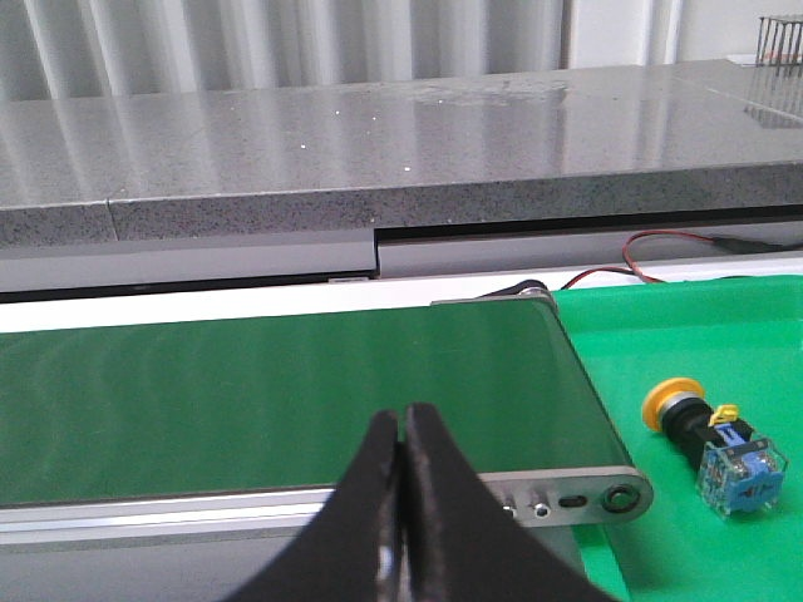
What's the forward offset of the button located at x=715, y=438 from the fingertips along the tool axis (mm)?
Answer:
For the fingertips to be even with the button located at x=715, y=438, the arm must advance 149 mm.
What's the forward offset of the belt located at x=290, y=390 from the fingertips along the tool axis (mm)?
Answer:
For the fingertips to be even with the belt located at x=290, y=390, the arm must advance 163 mm.
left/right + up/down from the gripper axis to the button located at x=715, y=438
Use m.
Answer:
The alignment correction needed for the button located at x=715, y=438 in the end effector's frame is 0.148 m right and 0.099 m down.
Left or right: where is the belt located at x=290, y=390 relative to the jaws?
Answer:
The side of the gripper that the belt located at x=290, y=390 is on is the left.
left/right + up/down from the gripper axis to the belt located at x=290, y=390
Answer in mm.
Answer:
In the gripper's frame, pointing the fingers straight at the belt located at x=290, y=390 calls for a shift of 54 mm left and 80 mm down.
